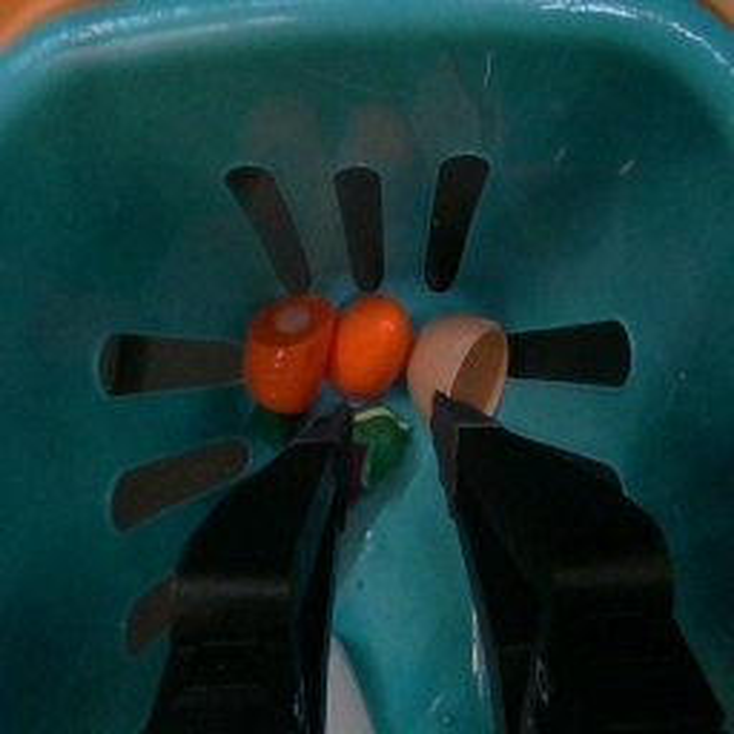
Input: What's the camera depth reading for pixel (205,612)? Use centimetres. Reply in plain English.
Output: The depth of pixel (205,612) is 7.0 centimeters.
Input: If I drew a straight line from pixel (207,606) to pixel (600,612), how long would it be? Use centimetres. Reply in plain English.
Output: A string stretched from pixel (207,606) to pixel (600,612) would measure 6.2 centimeters.
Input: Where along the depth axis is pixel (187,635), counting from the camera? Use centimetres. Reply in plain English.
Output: Pixel (187,635) is at a depth of 7.0 centimeters.
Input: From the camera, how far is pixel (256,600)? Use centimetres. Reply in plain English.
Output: Looking through the camera, pixel (256,600) is about 7.0 centimeters away.
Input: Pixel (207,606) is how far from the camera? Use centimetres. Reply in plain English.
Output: In camera coordinates, pixel (207,606) has a depth of 7.0 centimeters.
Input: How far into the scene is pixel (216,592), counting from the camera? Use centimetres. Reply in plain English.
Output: The z-distance from the camera to pixel (216,592) is 7.0 centimeters.
